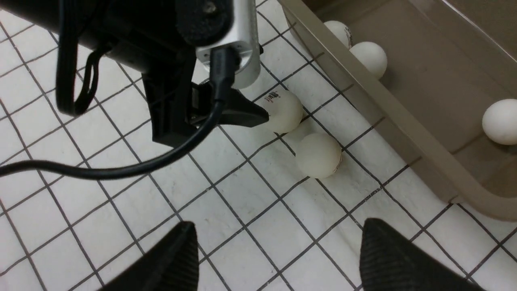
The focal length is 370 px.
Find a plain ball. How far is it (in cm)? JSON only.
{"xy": [318, 150], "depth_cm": 30.7}
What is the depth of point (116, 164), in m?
0.344
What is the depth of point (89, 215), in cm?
32.5
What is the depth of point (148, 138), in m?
0.354
